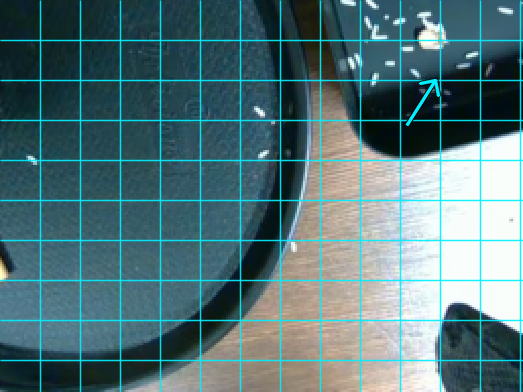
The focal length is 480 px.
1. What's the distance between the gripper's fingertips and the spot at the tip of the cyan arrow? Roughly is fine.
20cm
